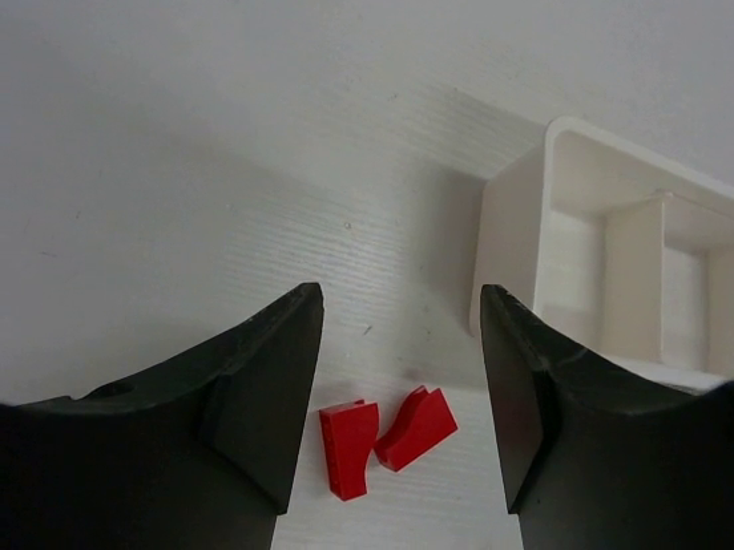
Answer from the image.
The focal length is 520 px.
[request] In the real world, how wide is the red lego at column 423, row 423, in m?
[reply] 0.019 metres
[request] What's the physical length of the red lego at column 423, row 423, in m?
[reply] 0.034 metres
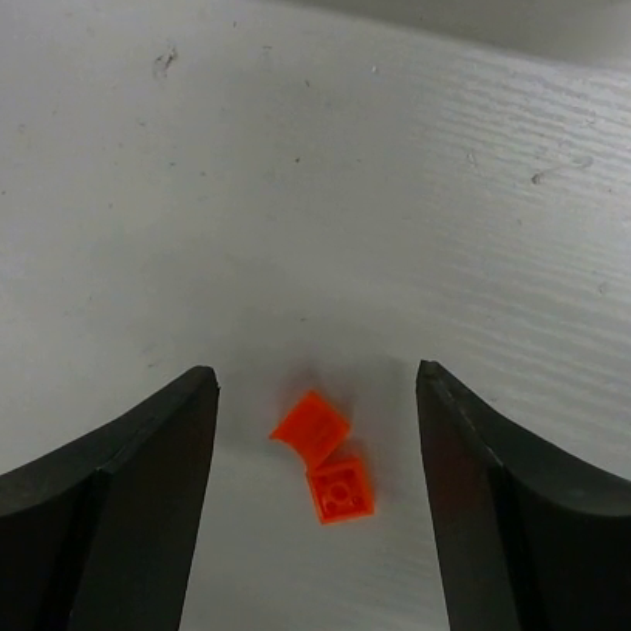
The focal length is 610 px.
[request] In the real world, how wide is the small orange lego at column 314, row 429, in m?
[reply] 0.016 metres
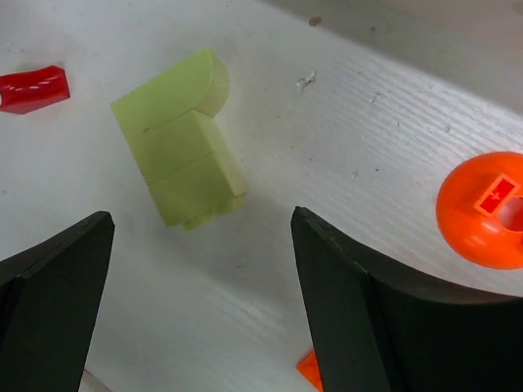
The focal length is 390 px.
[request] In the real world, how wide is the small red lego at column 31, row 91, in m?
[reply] 0.019 metres
